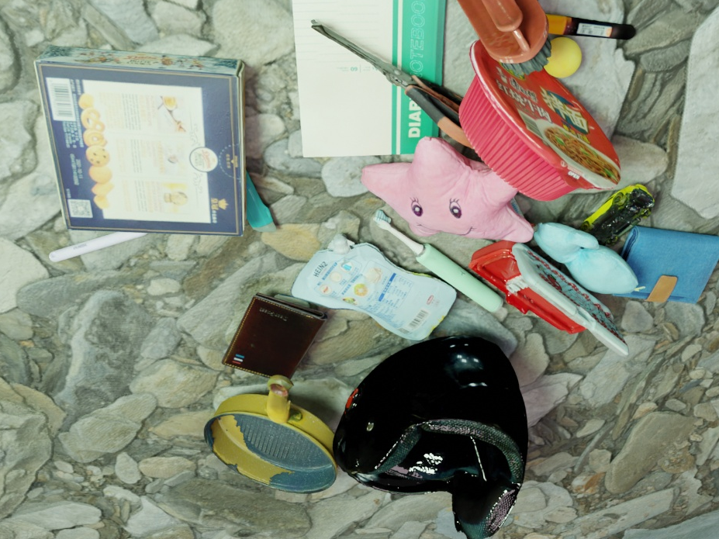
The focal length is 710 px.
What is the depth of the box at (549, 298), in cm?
89.5
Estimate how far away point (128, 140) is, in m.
0.696
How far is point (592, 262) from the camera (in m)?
0.861
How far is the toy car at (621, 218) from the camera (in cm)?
88.0
